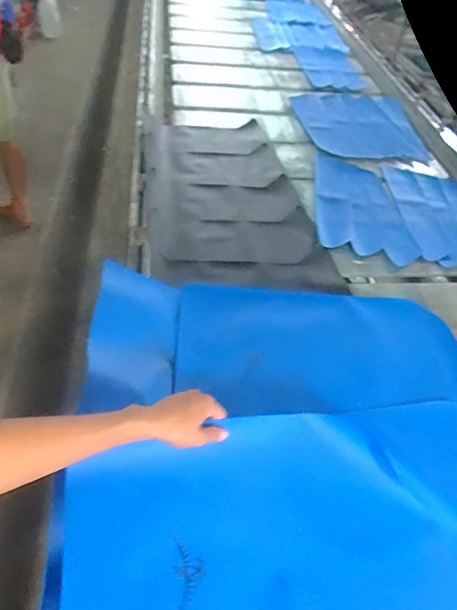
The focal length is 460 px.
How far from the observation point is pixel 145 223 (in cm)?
116.5

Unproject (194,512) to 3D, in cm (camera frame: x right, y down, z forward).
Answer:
(-4.5, 27.4, 60.4)

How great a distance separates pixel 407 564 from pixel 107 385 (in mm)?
532

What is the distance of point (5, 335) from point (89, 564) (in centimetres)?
172.4

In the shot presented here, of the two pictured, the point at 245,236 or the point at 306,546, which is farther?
the point at 245,236

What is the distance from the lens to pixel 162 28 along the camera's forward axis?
2356mm

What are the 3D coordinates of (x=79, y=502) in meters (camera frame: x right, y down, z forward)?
(-0.177, 0.234, 0.543)

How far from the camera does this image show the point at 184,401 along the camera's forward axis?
2.012ft

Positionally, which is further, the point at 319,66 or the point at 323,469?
the point at 319,66

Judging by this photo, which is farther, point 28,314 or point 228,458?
point 28,314

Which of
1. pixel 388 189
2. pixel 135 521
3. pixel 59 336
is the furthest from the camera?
pixel 59 336

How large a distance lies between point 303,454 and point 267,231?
69.2 cm

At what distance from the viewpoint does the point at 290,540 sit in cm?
62.2

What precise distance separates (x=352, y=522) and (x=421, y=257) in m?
0.783

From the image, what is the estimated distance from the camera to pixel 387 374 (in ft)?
3.065

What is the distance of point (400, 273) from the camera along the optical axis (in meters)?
1.162

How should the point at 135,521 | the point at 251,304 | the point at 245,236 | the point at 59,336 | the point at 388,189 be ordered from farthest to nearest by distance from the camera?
the point at 59,336
the point at 388,189
the point at 245,236
the point at 251,304
the point at 135,521

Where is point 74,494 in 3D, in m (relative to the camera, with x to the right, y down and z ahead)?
(-0.183, 0.224, 0.542)

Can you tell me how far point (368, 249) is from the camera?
47.49 inches

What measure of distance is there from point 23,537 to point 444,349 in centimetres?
127.0

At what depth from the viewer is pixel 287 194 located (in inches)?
54.18

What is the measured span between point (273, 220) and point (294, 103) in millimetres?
863

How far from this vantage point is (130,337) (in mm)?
852
